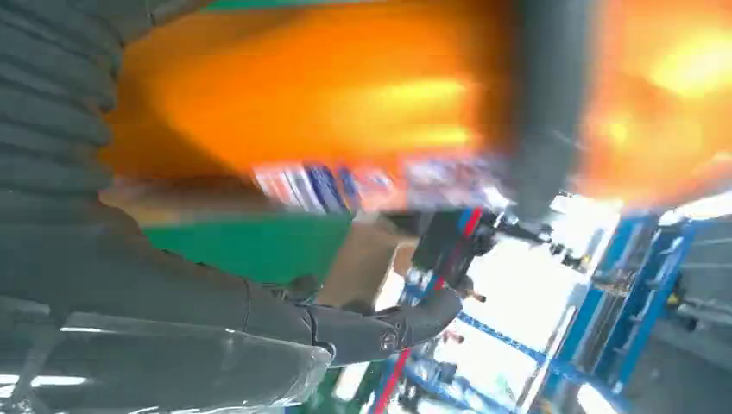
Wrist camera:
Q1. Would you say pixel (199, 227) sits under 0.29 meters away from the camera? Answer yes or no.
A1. no

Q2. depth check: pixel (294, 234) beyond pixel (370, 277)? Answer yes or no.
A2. no

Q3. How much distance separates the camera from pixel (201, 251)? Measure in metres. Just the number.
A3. 0.419

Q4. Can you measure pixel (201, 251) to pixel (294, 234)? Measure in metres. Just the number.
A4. 0.197

